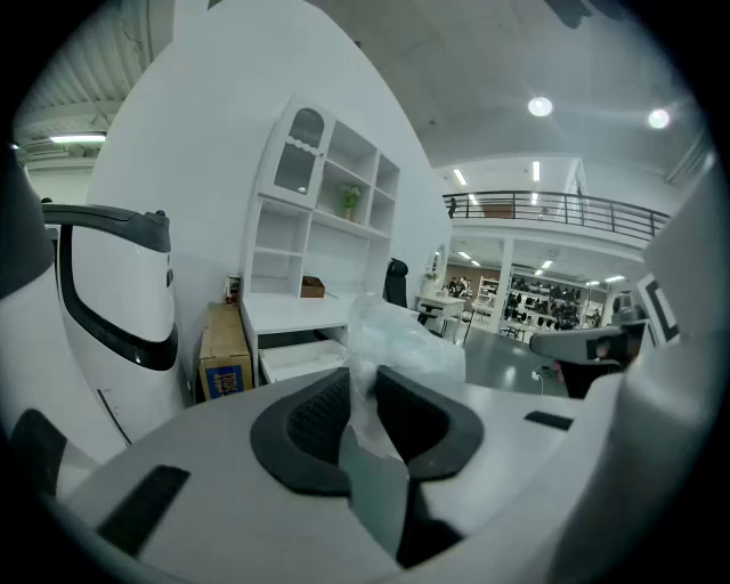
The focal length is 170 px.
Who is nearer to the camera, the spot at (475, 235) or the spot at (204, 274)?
the spot at (204, 274)
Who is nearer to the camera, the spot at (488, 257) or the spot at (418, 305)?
the spot at (418, 305)
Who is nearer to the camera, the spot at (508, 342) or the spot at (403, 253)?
the spot at (403, 253)
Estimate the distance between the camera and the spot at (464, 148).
3.10 m
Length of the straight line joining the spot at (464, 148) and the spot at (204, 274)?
5.25 m
